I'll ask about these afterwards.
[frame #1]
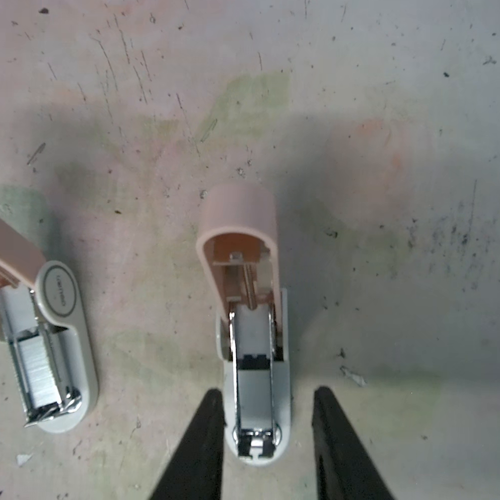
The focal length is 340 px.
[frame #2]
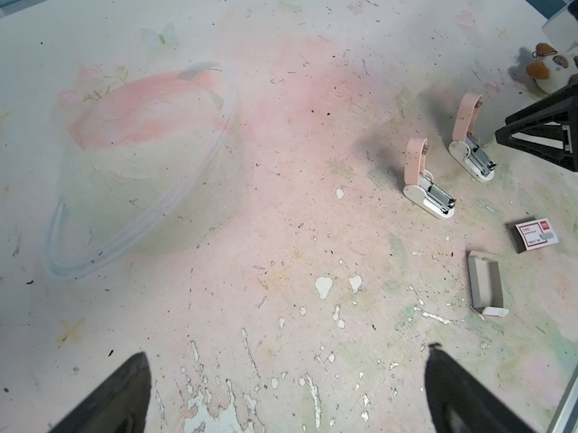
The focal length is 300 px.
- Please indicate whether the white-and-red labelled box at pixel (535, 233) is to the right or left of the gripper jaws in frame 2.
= right
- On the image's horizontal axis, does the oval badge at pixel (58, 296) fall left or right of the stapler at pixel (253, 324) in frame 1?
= left
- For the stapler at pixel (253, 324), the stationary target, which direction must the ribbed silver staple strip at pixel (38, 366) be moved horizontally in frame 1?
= right
